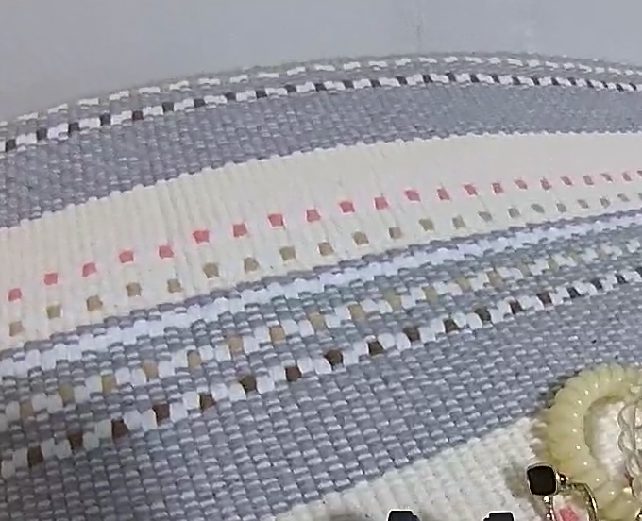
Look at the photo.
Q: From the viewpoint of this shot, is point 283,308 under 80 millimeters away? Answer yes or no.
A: no
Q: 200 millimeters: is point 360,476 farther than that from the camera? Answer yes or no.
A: no
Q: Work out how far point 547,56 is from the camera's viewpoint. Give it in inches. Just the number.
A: 11.6
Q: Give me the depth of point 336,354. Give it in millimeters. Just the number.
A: 164
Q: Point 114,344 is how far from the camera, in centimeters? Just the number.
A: 15.9
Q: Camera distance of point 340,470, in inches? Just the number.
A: 5.5
